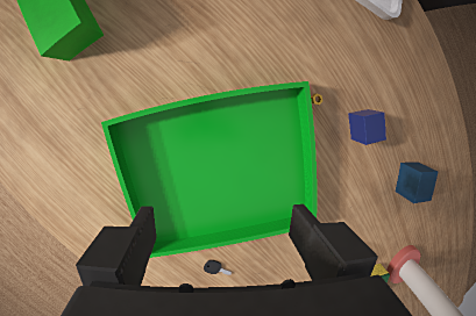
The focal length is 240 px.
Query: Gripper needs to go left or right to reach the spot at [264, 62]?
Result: right
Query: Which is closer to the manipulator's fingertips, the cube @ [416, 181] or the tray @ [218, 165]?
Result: the tray
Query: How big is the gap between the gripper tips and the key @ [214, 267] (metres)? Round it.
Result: 0.23 m
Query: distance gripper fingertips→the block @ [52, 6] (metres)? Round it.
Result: 0.26 m
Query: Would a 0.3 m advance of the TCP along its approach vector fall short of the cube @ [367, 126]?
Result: no
